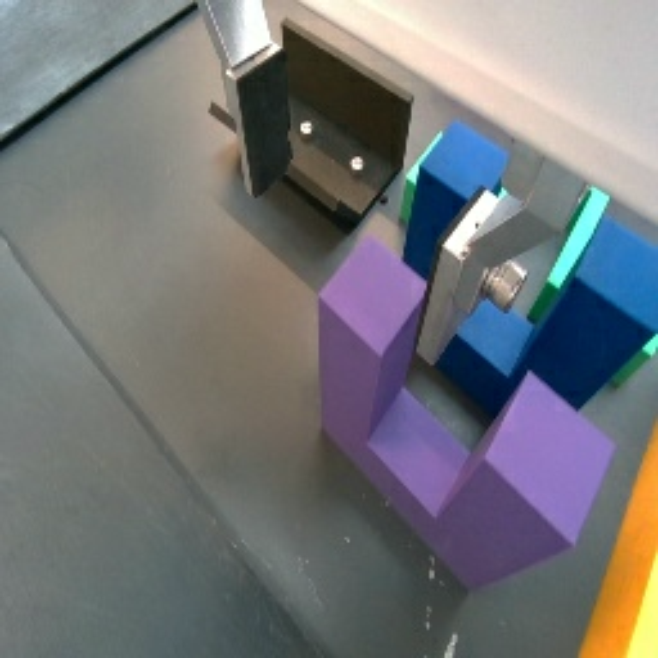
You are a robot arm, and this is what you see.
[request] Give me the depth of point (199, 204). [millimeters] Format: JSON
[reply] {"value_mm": 305}
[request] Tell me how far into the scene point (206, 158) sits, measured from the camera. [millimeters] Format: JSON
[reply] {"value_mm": 325}
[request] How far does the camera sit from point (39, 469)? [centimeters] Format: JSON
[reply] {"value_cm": 17.8}
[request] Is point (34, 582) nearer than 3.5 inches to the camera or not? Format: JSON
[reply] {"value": false}
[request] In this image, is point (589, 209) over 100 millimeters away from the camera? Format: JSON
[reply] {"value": true}
